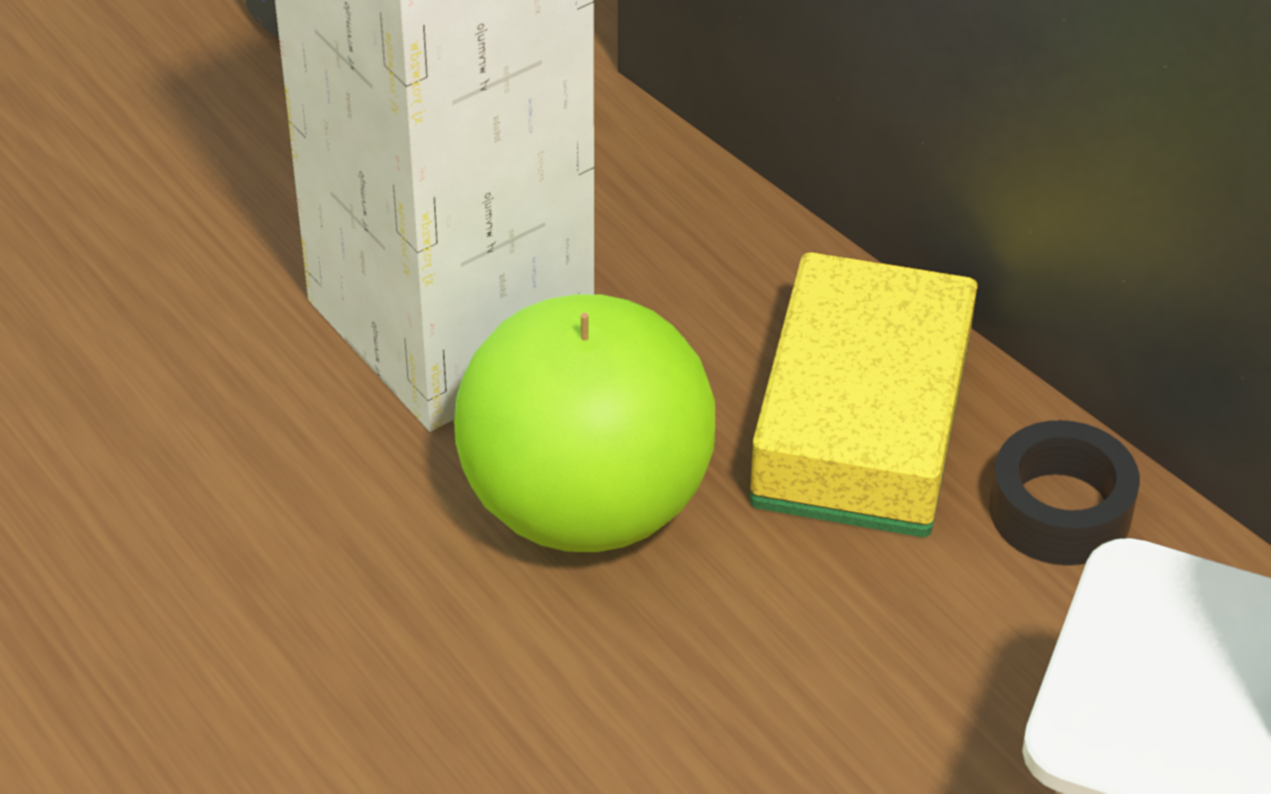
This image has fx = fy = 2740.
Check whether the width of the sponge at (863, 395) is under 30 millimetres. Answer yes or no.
No.
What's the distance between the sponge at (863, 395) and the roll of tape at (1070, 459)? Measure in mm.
75 millimetres.
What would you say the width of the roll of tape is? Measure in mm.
47 millimetres.
